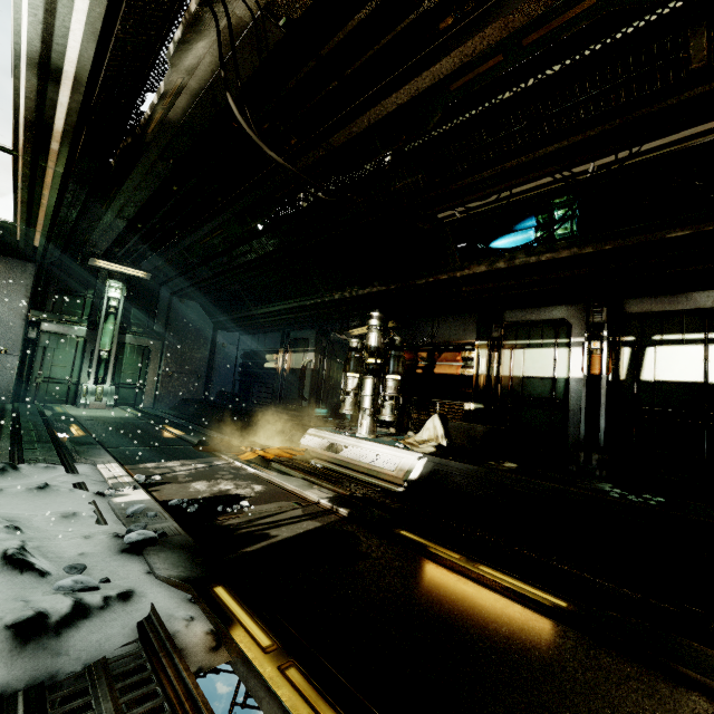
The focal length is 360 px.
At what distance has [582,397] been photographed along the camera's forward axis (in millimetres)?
5398

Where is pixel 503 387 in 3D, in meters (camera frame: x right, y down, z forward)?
(2.68, 0.56, 6.52)

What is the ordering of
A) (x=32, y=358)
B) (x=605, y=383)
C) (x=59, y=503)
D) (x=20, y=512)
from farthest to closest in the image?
(x=32, y=358)
(x=605, y=383)
(x=59, y=503)
(x=20, y=512)

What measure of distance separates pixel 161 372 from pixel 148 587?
12050 mm

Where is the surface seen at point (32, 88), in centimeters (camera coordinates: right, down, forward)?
(-337, -279, 371)

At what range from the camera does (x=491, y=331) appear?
6.85m

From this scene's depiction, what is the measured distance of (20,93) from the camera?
3.79 metres

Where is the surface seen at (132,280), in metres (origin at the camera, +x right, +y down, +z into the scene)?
(-7.59, -2.58, 12.05)

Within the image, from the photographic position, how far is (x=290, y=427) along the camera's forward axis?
782 centimetres

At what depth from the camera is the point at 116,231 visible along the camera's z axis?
31.9 feet

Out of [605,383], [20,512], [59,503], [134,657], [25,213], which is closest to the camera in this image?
[134,657]

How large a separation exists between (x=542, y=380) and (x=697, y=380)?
6.25 feet

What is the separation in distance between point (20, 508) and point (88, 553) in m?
1.24

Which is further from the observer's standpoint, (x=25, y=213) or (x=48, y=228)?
(x=48, y=228)

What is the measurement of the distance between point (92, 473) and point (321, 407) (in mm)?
6955

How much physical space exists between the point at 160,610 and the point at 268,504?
1916 millimetres

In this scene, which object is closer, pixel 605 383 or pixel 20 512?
pixel 20 512

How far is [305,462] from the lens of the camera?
5.93 metres

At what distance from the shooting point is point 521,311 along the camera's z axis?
6453 millimetres

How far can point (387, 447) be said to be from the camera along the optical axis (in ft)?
19.3

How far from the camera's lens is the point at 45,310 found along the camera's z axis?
1052cm

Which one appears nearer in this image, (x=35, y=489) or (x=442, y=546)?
(x=442, y=546)

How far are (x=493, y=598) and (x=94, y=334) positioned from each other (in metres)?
13.1
